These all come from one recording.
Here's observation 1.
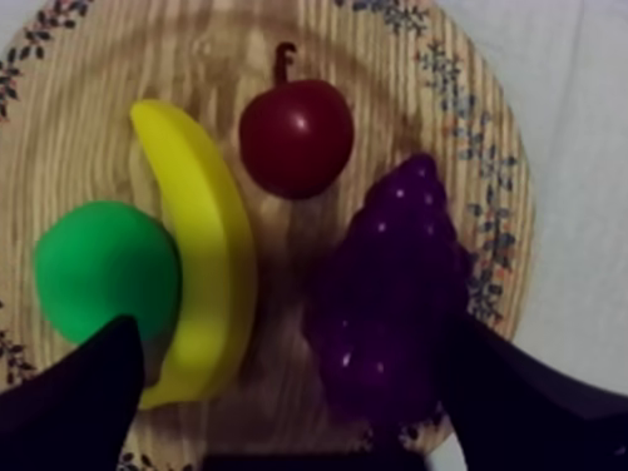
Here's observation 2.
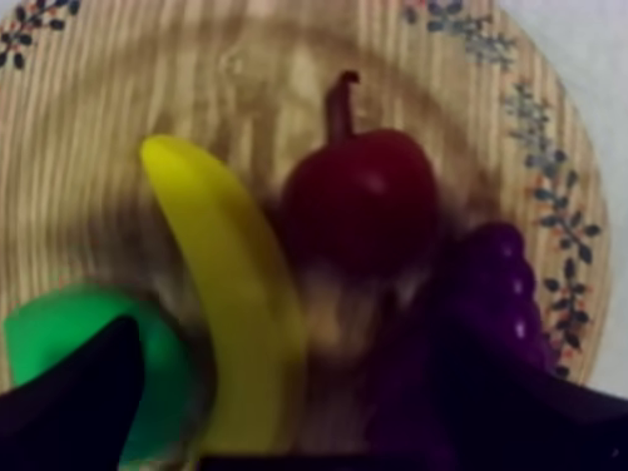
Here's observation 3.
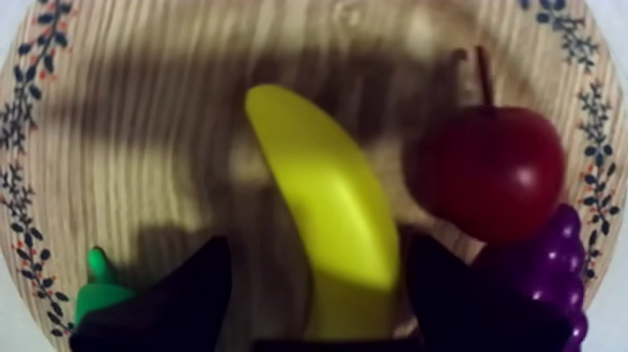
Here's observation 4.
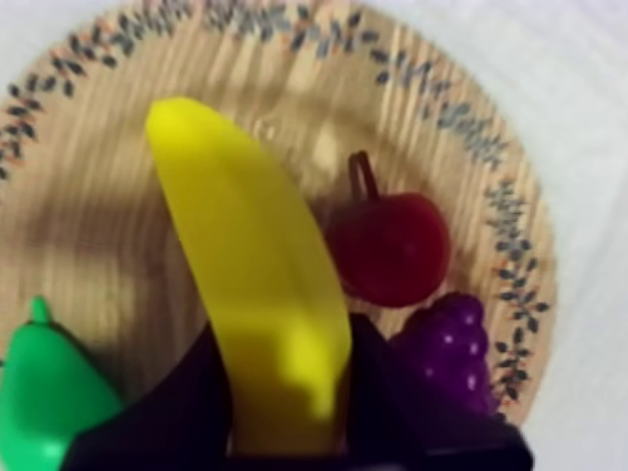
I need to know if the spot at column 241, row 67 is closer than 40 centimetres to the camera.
Yes

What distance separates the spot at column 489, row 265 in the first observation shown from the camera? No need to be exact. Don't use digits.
Twenty-three centimetres

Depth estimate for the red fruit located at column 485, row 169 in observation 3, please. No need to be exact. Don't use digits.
Ten centimetres

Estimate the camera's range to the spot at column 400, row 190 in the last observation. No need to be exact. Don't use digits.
Twenty-three centimetres

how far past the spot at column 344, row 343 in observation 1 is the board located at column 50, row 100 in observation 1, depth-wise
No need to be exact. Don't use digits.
Three centimetres

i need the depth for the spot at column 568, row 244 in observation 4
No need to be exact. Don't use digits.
Twenty-five centimetres

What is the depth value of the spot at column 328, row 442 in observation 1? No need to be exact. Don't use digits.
Twenty-four centimetres

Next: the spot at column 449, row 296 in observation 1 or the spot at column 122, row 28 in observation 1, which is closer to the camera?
The spot at column 449, row 296 in observation 1

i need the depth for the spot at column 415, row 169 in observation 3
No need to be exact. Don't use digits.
Fourteen centimetres

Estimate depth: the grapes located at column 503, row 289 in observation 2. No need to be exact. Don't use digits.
Seventeen centimetres

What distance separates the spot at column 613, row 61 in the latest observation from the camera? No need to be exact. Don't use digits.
Twenty-four centimetres

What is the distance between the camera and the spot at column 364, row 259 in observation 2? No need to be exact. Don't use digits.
Sixteen centimetres

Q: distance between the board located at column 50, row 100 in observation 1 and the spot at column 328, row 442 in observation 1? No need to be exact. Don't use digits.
Twenty-four centimetres

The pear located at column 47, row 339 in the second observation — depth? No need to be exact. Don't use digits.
Fourteen centimetres

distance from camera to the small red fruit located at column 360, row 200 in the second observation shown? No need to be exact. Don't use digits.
Fifteen centimetres

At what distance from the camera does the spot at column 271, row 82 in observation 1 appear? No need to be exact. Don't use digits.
Twenty-four centimetres

